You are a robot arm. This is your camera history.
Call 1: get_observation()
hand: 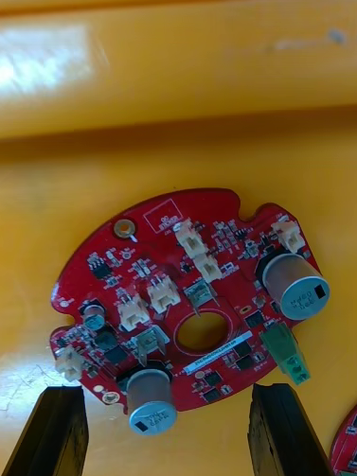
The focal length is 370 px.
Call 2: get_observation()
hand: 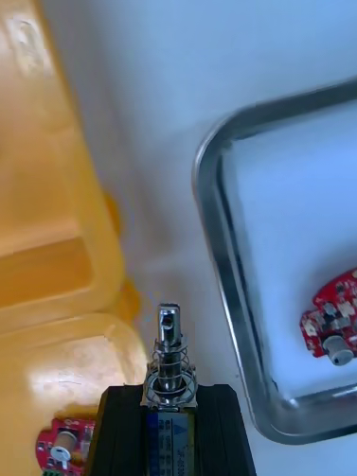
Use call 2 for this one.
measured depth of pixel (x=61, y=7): 19.8 centimeters
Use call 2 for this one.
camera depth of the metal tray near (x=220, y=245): 22.7 centimeters
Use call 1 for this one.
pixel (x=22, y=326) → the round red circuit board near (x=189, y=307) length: 5.9 centimeters
